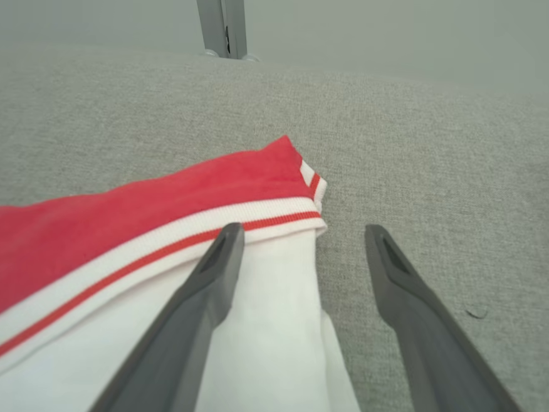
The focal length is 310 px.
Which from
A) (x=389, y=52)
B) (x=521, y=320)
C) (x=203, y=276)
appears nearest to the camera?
(x=203, y=276)

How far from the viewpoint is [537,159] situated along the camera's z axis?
18.4 centimetres

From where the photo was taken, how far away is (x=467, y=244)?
140 millimetres

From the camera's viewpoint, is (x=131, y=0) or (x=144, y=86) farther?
(x=131, y=0)

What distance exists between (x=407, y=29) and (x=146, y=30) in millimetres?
442

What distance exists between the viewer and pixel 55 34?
22.93 inches

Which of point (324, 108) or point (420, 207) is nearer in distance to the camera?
point (420, 207)

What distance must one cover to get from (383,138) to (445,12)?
405 millimetres

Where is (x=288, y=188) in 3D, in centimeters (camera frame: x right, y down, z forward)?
(0.6, -0.8, 14.0)

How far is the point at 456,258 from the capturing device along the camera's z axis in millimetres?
135

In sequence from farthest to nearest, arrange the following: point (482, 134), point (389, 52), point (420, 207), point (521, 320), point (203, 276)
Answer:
point (389, 52), point (482, 134), point (420, 207), point (521, 320), point (203, 276)

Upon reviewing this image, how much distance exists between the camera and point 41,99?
213mm

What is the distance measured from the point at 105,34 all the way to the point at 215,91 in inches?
19.42

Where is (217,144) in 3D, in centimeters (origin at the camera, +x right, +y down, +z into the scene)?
(-3.3, -3.5, 18.0)

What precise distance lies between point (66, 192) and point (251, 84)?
0.142 m

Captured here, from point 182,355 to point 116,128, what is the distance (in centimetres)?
16.6

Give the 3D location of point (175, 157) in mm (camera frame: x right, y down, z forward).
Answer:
(-54, -27, 174)

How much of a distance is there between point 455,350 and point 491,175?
0.491ft

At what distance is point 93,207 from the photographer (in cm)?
14.0

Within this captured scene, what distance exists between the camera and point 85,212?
0.446 feet

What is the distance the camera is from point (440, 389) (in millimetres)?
58

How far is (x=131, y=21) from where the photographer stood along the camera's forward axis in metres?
0.543

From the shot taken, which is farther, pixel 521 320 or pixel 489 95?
pixel 489 95
